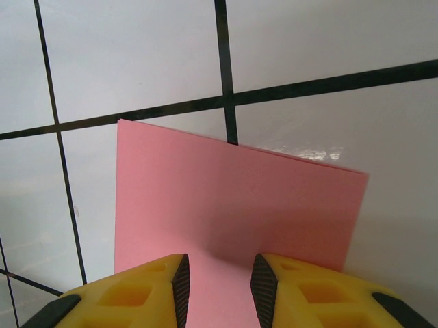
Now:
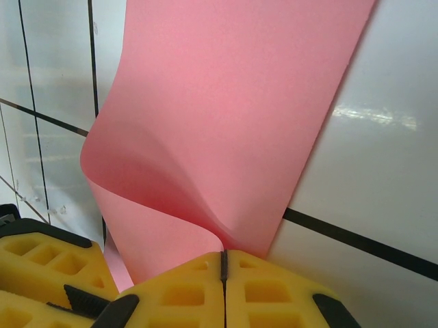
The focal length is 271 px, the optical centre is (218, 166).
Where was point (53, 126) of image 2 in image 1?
[32, 288]
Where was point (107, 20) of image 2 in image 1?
[88, 207]
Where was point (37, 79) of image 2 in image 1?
[9, 242]
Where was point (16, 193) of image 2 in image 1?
out of view
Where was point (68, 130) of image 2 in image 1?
[51, 294]
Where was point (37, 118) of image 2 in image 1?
[10, 278]
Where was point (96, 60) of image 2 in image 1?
[79, 237]
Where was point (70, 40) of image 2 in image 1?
[48, 215]
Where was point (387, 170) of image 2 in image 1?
out of view
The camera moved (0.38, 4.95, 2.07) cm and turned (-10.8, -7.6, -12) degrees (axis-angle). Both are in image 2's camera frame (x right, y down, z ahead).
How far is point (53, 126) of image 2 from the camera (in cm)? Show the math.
In image 1: (32, 288)
Lens distortion: small
Without the rotation = (32, 288) rotated by (10.8, 7.6, 12) degrees = (75, 192)
Parallax in y = 192 − 126 = 66 px
Pixels from centre = 192 − 166 = 26 px
Depth = (focal length × move down − pixels from centre × move ahead) / parallax = (271 × 4.95 − 26 × 2.07) / 66 = (1341.45 − 53.82) / 66 = 1287.63 / 66 = 19.5 cm
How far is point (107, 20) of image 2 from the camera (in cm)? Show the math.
In image 1: (88, 207)
Lens distortion: small
Without the rotation = (88, 207) rotated by (10.8, 7.6, 12) degrees = (130, 132)
Parallax in y = 132 − 20 = 112 px
Pixels from centre = 132 − 166 = -34 px
Depth = (focal length × move down − pixels from centre × move ahead) / parallax = (271 × 4.95 − (-34) × 2.07) / 112 = (1341.45 − (-70.38)) / 112 = 1411.83 / 112 = 12.6 cm
